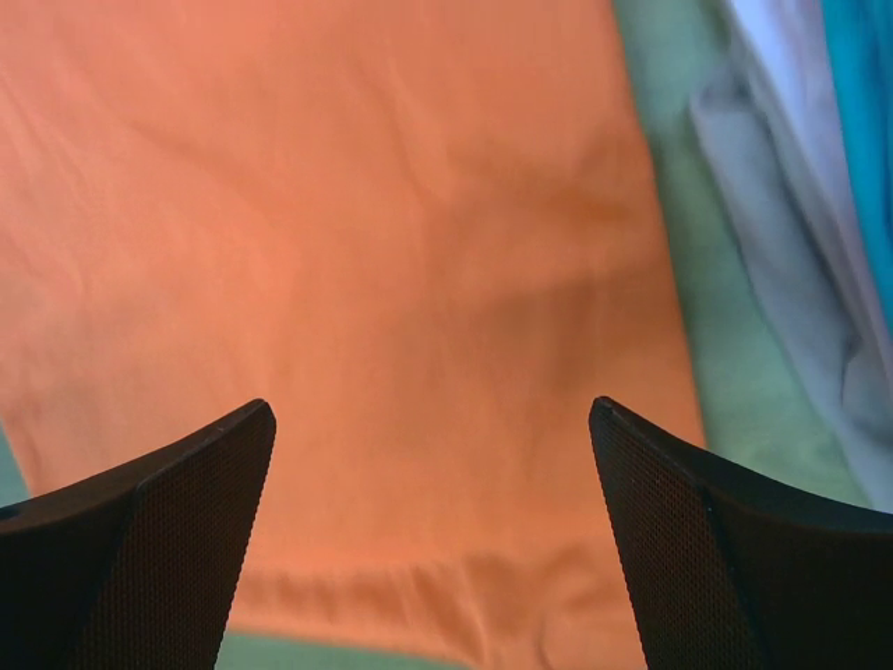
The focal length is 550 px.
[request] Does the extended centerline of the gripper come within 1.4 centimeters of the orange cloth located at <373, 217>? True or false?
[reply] False.
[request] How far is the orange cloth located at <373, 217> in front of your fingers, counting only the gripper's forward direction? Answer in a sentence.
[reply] The approach-axis offset between the TCP and the orange cloth located at <373, 217> is 10.7 centimeters.
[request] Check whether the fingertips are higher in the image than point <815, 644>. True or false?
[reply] True.
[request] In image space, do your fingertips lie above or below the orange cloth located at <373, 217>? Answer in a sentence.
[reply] In the image, the fingertips are below the orange cloth located at <373, 217>.
